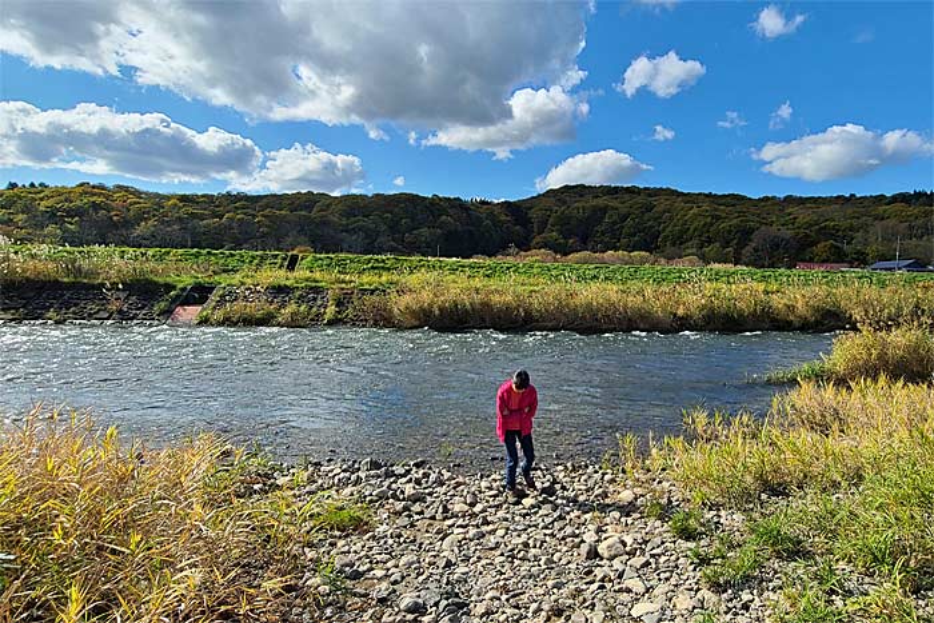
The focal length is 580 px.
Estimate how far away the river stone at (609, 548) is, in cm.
529.7
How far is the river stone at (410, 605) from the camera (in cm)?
443.8
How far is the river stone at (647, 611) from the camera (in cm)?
427.3
